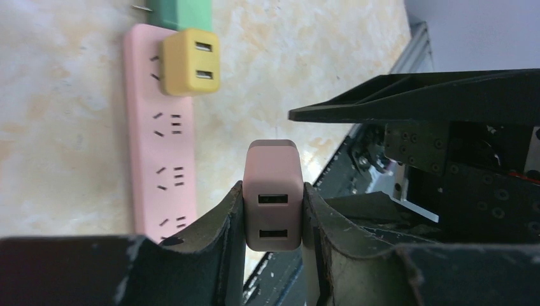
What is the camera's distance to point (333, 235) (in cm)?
7.8

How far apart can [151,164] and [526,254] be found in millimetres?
213

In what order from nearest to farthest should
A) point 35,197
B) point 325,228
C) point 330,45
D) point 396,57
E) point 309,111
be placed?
point 325,228 < point 309,111 < point 35,197 < point 330,45 < point 396,57

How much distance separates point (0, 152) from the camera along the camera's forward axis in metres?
0.170

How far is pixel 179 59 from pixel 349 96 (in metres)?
0.115

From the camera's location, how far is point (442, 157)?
0.531ft

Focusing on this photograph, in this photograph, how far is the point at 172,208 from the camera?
0.221m

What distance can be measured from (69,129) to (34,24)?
6.9 cm

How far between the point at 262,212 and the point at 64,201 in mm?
164

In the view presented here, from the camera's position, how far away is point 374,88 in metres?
0.184

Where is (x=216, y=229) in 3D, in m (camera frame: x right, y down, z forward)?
(-0.018, 0.023, 0.084)

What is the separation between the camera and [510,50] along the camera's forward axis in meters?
0.572

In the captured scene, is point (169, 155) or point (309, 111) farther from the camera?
point (169, 155)

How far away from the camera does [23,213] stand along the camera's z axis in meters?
0.180

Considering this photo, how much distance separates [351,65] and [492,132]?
31.2cm

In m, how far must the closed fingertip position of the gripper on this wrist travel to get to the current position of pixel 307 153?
0.233

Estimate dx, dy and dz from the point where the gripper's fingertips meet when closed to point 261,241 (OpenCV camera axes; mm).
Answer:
(-6, 20, -26)

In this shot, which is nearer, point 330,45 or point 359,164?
point 330,45

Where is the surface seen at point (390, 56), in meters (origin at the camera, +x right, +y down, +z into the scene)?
(0.223, -0.185, 0.525)

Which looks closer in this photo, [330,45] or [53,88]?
[53,88]

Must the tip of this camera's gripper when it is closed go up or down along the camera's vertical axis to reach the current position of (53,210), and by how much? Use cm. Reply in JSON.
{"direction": "down", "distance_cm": 2.1}

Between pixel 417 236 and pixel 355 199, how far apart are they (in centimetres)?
5.1

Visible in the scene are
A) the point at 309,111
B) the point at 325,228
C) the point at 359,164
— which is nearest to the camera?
the point at 325,228

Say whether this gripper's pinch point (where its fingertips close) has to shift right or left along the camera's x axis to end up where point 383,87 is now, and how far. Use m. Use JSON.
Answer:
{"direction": "right", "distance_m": 0.073}

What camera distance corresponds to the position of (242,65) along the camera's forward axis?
29.0 cm

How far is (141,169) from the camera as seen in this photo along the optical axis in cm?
20.2

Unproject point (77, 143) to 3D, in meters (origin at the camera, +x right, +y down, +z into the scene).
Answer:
(-0.142, -0.007, 0.197)
